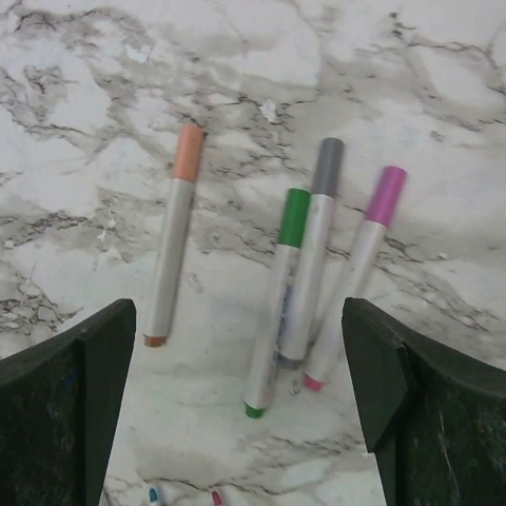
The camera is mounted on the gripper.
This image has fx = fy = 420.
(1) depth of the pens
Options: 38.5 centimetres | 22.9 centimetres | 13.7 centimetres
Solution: 22.9 centimetres
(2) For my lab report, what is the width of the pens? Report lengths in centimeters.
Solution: 1.4 centimetres
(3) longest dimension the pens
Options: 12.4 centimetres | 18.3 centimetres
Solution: 12.4 centimetres
